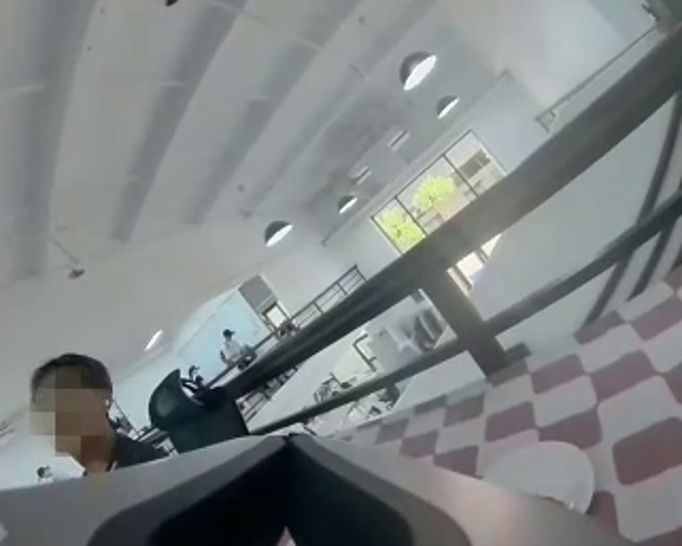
<question>At what distance from the camera does the spot at pixel (117,124) appear? (in metres) Roughly is fine.</question>
<answer>Roughly 2.9m</answer>
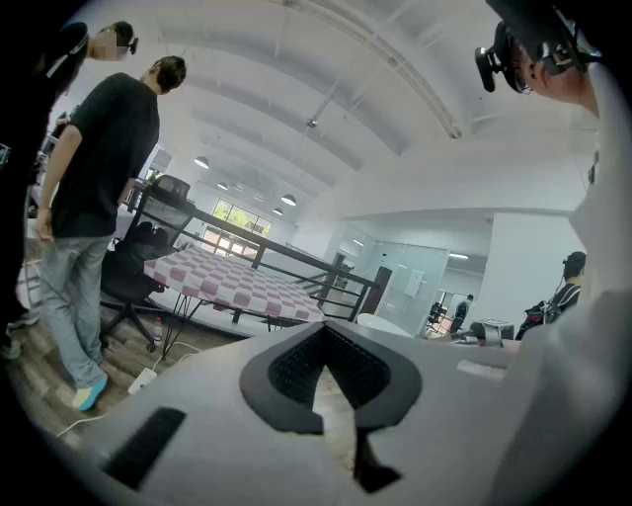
<question>At what distance from the camera does the spot at pixel (279,230) appear? (in metres) Roughly is fine.</question>
<answer>Roughly 7.1m</answer>
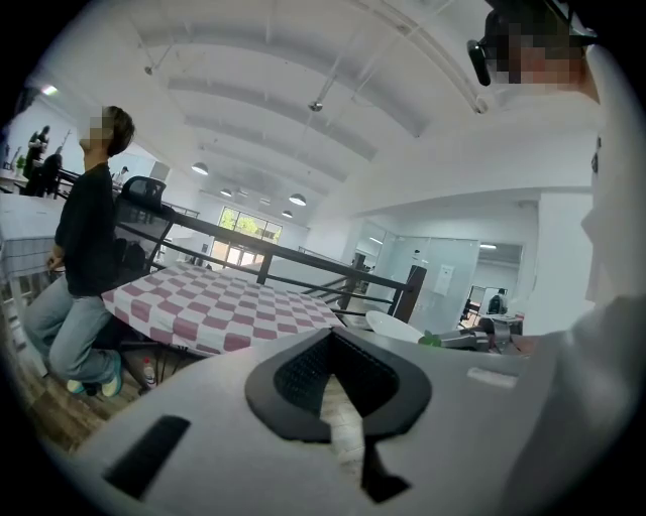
<question>At what distance from the camera does the spot at pixel (436,293) appear? (in metres) Roughly is fine.</question>
<answer>Roughly 3.2m</answer>
